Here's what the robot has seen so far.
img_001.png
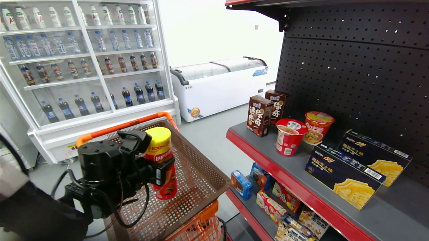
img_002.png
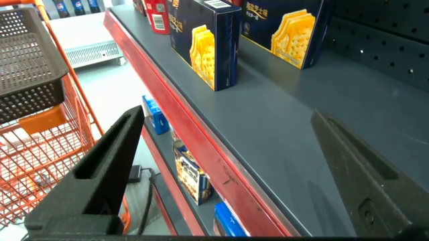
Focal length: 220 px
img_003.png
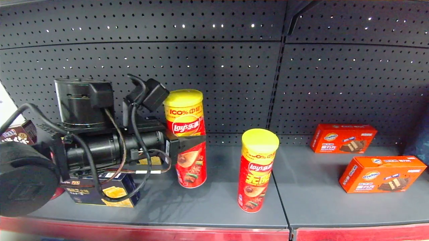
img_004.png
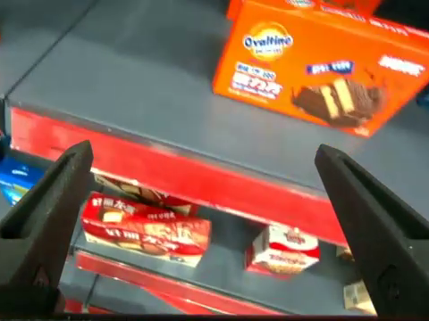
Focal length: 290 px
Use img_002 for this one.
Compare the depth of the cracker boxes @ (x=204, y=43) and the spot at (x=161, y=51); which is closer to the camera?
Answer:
the cracker boxes @ (x=204, y=43)
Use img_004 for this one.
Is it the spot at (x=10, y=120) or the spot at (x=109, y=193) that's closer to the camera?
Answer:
the spot at (x=10, y=120)
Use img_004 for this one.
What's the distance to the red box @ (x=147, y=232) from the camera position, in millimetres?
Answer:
516 millimeters
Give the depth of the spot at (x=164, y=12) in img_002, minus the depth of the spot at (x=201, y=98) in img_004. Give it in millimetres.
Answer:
94 millimeters
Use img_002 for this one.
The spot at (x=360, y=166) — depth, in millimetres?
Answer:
81 millimeters
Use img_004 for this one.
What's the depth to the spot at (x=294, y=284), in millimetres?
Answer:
646 millimeters
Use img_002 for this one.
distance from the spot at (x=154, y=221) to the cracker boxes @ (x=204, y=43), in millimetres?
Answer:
939 millimeters
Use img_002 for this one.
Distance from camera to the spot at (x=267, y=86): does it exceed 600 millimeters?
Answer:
no
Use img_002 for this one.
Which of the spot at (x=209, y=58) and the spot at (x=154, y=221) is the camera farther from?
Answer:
the spot at (x=154, y=221)
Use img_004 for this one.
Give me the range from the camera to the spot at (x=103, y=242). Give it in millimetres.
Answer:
572 millimeters
